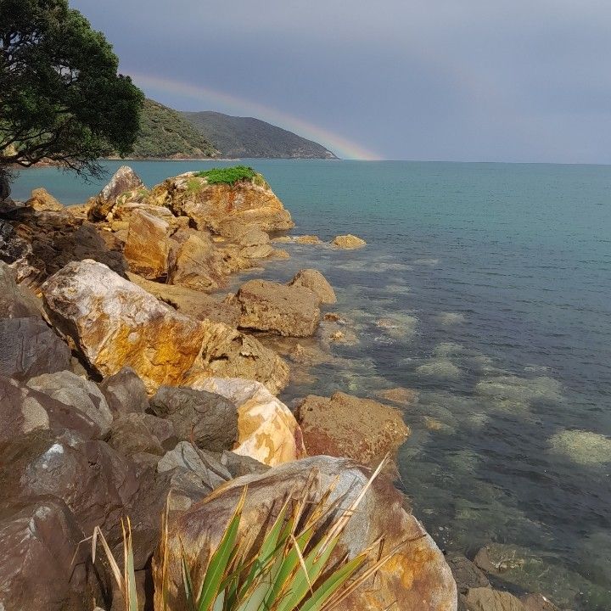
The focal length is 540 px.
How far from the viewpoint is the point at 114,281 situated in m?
11.9

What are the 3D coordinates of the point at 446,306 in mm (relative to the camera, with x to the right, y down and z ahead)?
(6095, 55, 23188)

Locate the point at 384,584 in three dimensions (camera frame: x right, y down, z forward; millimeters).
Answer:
(641, 2251, 4340)

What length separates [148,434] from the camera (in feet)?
23.6

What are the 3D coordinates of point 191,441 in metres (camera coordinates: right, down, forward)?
(-1.85, 2.20, 8.70)

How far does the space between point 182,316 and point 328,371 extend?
4.96 m

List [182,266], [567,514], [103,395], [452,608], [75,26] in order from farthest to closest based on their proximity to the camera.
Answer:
[182,266] → [75,26] → [567,514] → [103,395] → [452,608]

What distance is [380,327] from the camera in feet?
64.4

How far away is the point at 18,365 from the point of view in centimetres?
829

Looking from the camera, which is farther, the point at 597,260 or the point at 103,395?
the point at 597,260

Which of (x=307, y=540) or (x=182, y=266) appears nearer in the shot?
(x=307, y=540)

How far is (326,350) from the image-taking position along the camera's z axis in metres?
17.1

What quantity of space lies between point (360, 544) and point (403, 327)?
15820mm

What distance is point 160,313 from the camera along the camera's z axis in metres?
11.9

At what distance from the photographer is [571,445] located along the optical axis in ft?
40.9

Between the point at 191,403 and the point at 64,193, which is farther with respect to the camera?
the point at 64,193

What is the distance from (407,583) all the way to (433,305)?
19.4 m

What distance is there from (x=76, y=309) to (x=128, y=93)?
37.3ft

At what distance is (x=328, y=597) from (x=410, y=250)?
1337 inches

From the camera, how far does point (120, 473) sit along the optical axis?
18.6ft

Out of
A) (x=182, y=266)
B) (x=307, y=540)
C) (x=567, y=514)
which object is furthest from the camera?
(x=182, y=266)

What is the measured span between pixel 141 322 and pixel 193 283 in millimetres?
11247

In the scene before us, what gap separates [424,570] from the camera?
181 inches
